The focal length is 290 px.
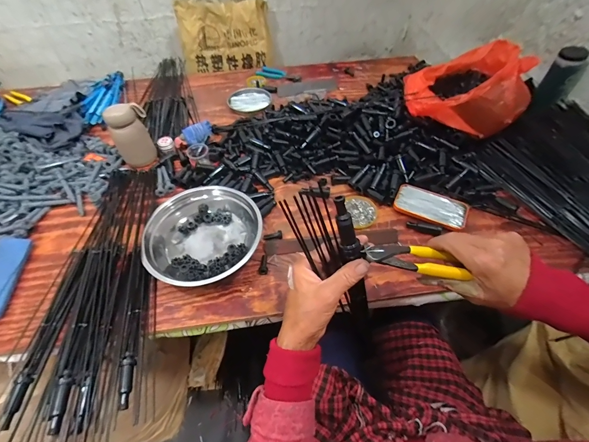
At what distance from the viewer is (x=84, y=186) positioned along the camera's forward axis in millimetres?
686

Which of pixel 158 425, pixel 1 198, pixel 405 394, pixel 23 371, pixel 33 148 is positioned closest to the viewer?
pixel 23 371

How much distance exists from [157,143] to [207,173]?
6.80 inches

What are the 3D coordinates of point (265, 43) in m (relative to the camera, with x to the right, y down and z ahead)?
(-0.157, -0.948, 1.553)

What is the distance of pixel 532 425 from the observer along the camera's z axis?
74.4cm

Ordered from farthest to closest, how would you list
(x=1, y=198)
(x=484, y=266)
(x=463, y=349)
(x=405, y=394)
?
(x=463, y=349) → (x=1, y=198) → (x=405, y=394) → (x=484, y=266)

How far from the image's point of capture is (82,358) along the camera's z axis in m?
0.445

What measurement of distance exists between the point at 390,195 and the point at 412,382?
1.234ft

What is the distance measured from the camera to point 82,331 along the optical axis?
1.526ft

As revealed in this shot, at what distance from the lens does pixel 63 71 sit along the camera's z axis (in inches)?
67.90

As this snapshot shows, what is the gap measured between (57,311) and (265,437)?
1.418 feet

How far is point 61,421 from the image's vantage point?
0.402 meters

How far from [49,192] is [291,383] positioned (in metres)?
0.705

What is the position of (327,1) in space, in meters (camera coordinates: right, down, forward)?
(0.186, -1.254, 1.656)

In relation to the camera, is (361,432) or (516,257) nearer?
(516,257)

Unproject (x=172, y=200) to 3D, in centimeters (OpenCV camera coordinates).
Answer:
(-24.3, -4.1, 57.6)

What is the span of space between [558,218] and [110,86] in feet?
4.176

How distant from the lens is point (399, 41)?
1.698 metres

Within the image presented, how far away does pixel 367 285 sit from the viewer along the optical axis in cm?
53.5

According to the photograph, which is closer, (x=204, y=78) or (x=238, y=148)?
(x=238, y=148)

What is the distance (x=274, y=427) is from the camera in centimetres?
30.7

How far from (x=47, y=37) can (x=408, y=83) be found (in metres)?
1.970

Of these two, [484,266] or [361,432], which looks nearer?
[484,266]
